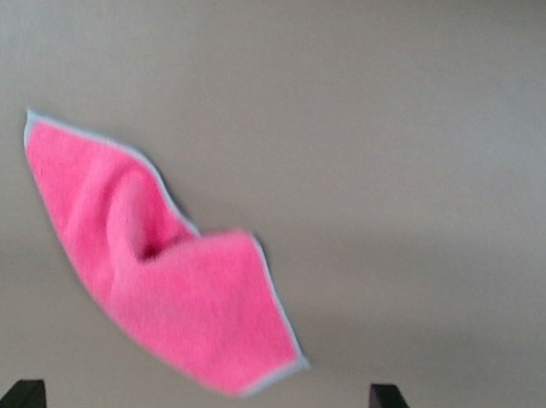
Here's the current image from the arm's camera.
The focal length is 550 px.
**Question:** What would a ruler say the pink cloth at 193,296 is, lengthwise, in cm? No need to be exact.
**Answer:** 27 cm.

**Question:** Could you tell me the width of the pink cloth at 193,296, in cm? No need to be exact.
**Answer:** 10 cm.

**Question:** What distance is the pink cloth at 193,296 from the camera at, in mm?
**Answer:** 432 mm.

